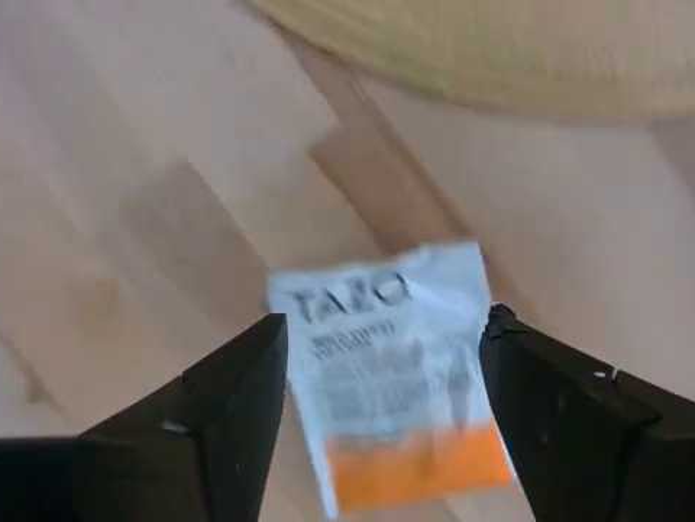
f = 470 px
[request] Relative to pixel (132, 418), how far back does pixel (78, 190) sit?
A) 4.2 cm
B) 8.6 cm
[reply] B
[request] Relative to pixel (582, 396), how far back does pixel (598, 284) sit?
A) 12.0 cm
B) 7.2 cm
[reply] B
[request] depth of pixel (125, 289)
A) 9.5 cm
B) 15.3 cm
C) 5.9 cm
[reply] B
[request] What depth would a depth sensor at the camera report for pixel (361, 97)?
A) 1.8 cm
B) 3.6 cm
C) 13.6 cm
D) 7.0 cm
[reply] C
